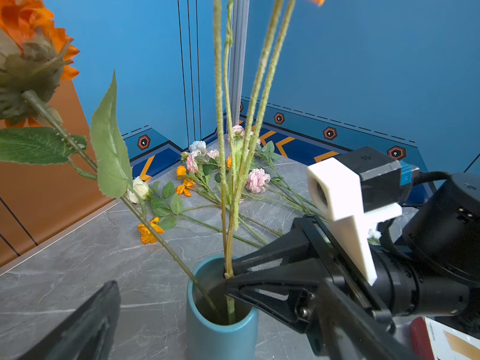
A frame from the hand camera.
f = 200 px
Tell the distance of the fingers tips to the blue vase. About 12.2 cm.
